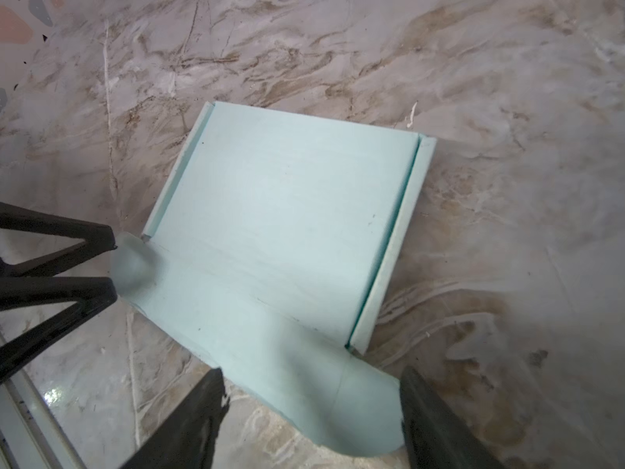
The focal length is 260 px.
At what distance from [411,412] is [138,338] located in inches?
8.19

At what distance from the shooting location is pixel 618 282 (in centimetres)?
12.2

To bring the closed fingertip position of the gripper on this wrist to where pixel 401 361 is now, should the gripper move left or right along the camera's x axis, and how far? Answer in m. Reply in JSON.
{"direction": "right", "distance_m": 0.049}

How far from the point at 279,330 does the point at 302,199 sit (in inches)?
2.47

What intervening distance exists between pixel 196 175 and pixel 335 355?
0.440 feet

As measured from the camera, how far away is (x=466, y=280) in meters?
0.14

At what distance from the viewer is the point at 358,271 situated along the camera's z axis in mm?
121

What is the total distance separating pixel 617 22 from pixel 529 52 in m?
0.04

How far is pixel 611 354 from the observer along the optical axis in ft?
0.38

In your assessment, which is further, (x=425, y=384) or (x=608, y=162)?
(x=608, y=162)

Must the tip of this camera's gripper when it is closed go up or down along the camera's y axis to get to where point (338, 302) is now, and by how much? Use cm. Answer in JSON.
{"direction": "up", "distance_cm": 2.0}

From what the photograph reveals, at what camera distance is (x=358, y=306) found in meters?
0.12

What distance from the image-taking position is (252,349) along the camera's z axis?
0.13m

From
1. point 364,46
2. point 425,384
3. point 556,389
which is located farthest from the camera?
point 364,46

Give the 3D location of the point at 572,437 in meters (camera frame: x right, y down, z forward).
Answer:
(0.111, 0.081, 0.114)

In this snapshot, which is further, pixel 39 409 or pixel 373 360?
pixel 39 409

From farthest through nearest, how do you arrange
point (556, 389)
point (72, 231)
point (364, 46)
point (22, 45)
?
1. point (22, 45)
2. point (364, 46)
3. point (72, 231)
4. point (556, 389)

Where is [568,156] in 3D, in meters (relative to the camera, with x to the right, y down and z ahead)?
(0.137, -0.039, 0.141)

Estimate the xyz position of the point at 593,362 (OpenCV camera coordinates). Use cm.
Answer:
(12.4, 5.2, 11.8)

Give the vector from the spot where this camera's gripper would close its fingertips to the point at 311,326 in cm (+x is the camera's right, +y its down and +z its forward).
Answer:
(0.1, -1.0, 2.7)

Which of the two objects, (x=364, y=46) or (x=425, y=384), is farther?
(x=364, y=46)

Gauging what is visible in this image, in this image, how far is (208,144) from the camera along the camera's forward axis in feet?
0.58

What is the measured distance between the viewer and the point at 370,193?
5.08 inches

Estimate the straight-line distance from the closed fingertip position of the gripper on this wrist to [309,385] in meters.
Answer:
0.02

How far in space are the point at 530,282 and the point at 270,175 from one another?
0.14 metres

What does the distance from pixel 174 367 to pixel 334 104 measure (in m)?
0.21

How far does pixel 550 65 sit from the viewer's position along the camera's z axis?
156 mm
